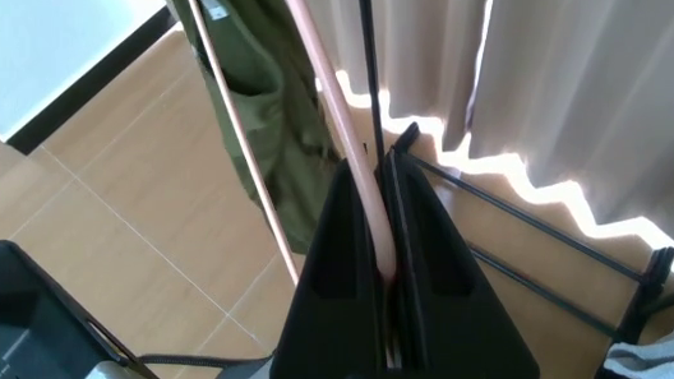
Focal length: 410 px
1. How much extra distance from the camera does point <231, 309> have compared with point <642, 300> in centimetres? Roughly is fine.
21
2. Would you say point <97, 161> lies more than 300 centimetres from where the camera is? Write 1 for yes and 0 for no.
0
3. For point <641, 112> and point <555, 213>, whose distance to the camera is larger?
point <555, 213>
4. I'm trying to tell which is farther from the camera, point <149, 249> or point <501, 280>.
point <149, 249>
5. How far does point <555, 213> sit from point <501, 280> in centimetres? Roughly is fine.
25
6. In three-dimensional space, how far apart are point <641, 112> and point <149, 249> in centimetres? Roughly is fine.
133
